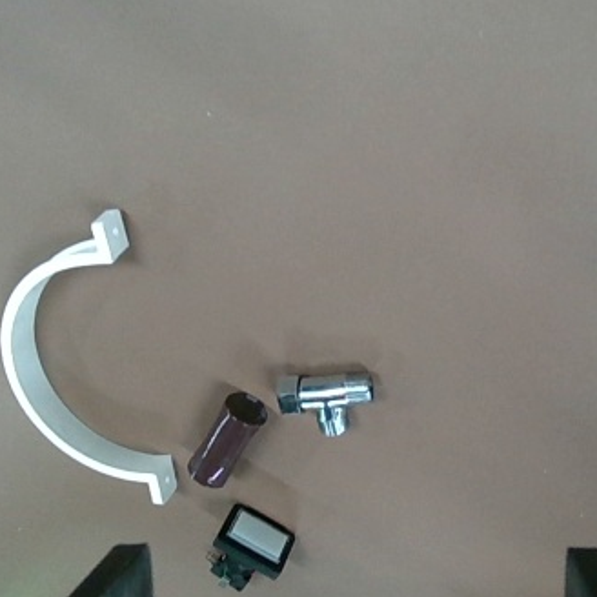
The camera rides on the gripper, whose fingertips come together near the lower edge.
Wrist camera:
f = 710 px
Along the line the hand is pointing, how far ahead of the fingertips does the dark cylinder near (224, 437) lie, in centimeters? 28.1cm
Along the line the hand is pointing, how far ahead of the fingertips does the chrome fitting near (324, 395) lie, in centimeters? 27.1cm
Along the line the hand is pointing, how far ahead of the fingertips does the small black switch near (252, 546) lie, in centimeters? 30.3cm
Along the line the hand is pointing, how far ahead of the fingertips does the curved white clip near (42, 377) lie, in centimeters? 30.9cm
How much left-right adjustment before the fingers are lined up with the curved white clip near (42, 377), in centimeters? left 23.3cm
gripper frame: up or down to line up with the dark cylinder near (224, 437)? down
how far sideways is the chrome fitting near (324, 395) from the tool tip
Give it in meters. left 0.038m
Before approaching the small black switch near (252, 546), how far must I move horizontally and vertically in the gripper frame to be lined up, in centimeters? left 9.2cm; down 11.8cm
